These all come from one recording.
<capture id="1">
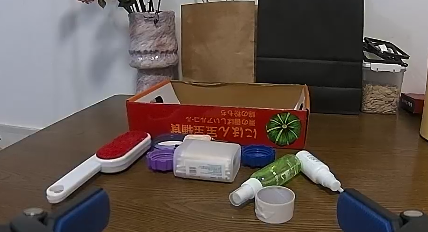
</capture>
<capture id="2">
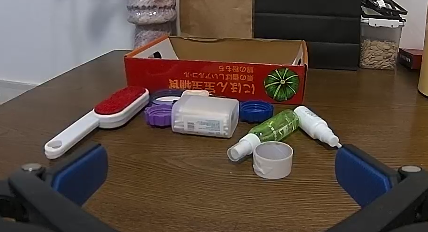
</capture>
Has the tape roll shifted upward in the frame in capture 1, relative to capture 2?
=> no
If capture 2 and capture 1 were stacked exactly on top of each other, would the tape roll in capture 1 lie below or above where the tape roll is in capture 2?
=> below
